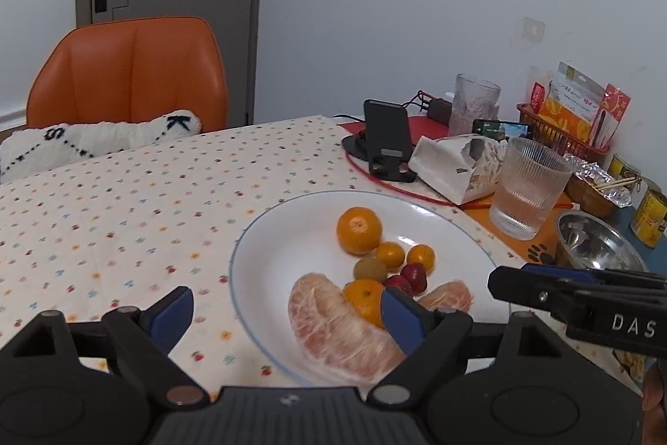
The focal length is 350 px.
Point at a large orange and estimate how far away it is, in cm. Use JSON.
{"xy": [359, 226], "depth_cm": 28.1}
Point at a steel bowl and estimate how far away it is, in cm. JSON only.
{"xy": [588, 243], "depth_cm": 30.0}
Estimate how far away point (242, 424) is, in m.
0.051
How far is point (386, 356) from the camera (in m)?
0.181
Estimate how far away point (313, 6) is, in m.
1.233
